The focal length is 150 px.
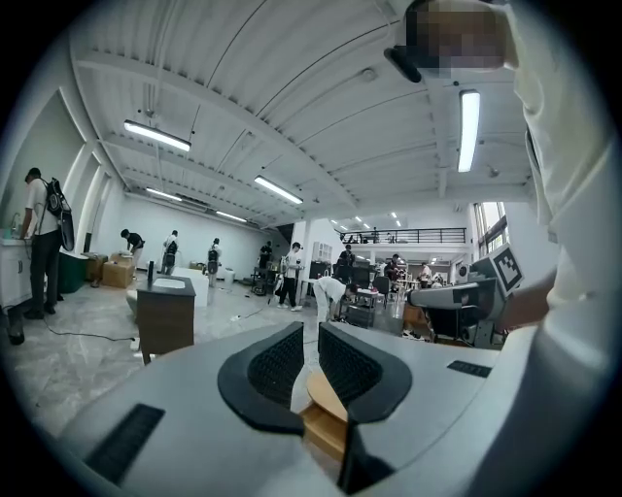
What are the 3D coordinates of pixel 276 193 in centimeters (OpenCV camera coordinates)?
(-108.5, -150.7, 396.6)

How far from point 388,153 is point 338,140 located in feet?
2.74

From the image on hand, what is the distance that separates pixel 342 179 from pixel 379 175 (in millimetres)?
765

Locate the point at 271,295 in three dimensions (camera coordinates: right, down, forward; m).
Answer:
(-1.550, 1.800, 5.015)

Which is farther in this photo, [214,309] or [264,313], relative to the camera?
[264,313]

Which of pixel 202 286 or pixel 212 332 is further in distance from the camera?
pixel 202 286

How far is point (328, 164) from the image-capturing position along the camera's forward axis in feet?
8.17

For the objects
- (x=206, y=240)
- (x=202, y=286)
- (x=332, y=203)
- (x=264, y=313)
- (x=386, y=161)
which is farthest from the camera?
(x=206, y=240)

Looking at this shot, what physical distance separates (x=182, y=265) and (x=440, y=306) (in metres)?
6.98

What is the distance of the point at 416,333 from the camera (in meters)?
1.99

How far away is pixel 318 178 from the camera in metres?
2.64

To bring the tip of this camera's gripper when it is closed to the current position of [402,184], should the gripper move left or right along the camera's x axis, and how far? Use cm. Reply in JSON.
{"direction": "right", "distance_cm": 188.4}

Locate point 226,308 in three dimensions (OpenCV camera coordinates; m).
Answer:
(-1.986, 1.416, 2.875)

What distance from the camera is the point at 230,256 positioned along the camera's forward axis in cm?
587.4

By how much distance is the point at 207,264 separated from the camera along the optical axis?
427.5 centimetres

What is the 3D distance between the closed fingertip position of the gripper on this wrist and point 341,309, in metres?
3.97

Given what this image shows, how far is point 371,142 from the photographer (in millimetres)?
1795

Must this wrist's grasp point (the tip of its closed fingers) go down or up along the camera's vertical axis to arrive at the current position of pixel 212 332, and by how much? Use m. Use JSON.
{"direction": "down", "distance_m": 1.228}

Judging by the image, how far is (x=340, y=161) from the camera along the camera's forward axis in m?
2.36

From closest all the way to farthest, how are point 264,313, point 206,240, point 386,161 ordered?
point 386,161 → point 264,313 → point 206,240

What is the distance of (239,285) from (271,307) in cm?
289.5

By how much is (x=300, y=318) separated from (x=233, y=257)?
4462 millimetres

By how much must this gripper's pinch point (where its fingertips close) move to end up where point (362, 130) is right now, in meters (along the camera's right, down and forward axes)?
(0.637, -1.626, 1.509)

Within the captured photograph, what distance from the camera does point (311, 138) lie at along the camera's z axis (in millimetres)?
1892

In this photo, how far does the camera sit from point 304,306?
14.147 ft

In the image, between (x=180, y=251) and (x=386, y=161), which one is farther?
(x=180, y=251)

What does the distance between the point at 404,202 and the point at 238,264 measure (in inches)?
260.93
